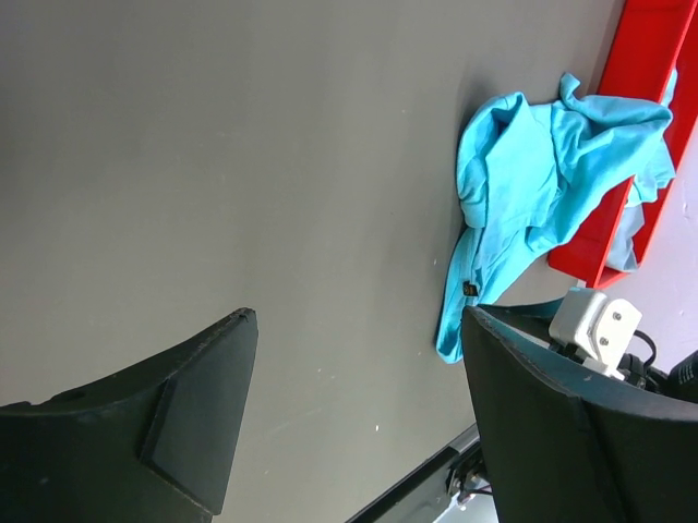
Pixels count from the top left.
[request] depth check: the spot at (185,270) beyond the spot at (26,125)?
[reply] yes
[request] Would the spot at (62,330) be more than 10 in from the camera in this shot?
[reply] no
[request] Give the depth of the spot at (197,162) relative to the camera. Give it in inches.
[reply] 8.7 in
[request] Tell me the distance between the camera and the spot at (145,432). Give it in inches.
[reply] 2.9 in
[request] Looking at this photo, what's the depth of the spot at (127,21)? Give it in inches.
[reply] 7.0 in
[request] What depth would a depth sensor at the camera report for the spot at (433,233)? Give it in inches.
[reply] 15.8 in
